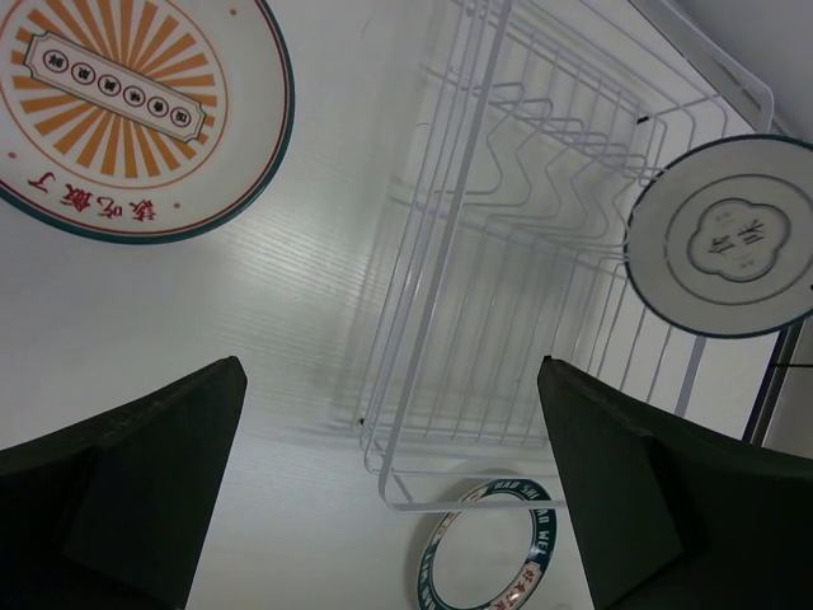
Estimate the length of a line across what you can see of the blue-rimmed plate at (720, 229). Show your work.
Physical size ~ 16.0 cm
Edges: (719, 140), (719, 336)
Apparent size = 336 - 140 = 196 px
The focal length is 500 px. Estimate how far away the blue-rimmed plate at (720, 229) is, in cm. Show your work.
Distance = focal length * physical size / apparent size = 500 * 16.0 / 196 = 40.8 cm
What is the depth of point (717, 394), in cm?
70.3
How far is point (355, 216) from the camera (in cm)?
39.9
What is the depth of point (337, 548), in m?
0.444
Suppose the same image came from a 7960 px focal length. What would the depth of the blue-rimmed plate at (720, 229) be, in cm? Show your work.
Distance = focal length * physical size / apparent size = 7960 * 16.0 / 196 = 649.8 cm
